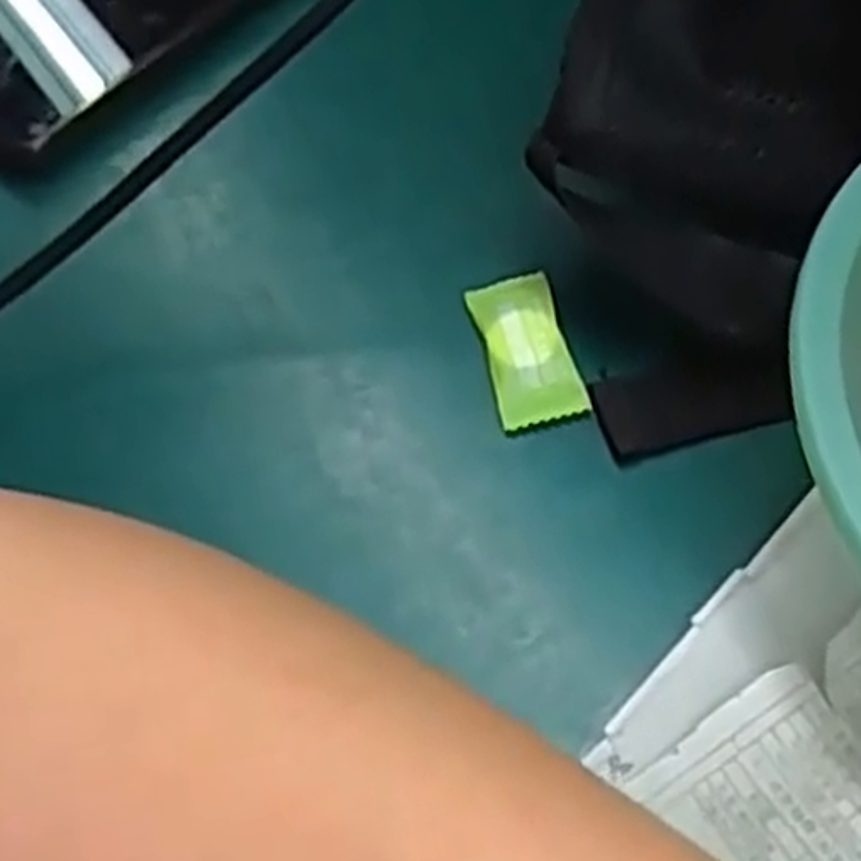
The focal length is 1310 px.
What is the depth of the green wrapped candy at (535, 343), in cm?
36.2
